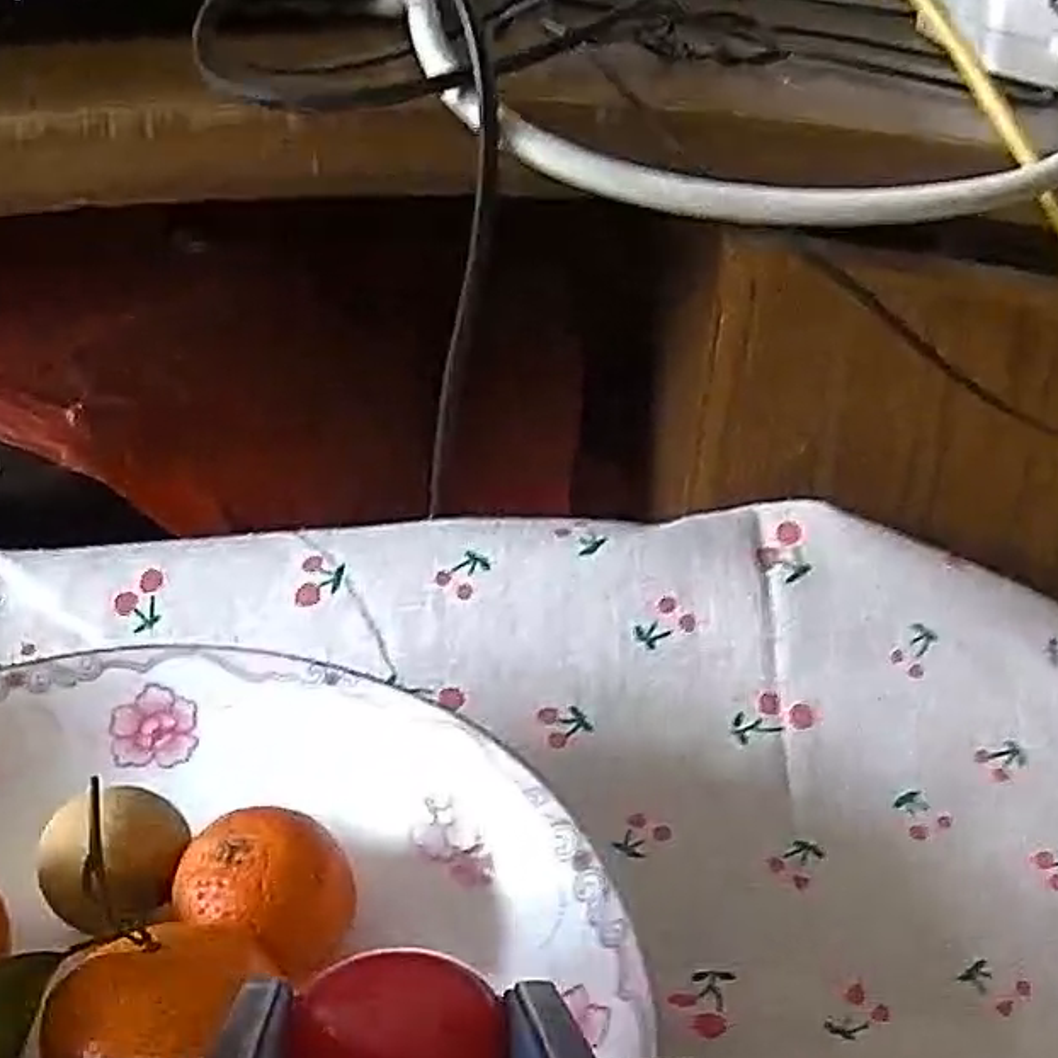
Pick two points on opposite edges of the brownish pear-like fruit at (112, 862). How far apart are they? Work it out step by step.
Physical span: about 2.5 cm
Edges: (40, 838), (169, 881)
Span in pixels = sqrt((169 - 40)^2 + (881 - 838)^2) = 136 px
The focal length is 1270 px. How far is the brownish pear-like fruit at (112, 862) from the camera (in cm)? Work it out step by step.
Depth = focal length * physical span / span in pixels = 1270 * 2.5 / 136 = 23.3 cm
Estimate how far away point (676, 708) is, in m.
0.280
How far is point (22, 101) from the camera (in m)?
0.266
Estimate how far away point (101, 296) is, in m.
0.374
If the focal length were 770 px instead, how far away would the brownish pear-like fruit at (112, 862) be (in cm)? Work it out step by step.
Depth = focal length * physical span / span in pixels = 770 * 2.5 / 136 = 14.2 cm
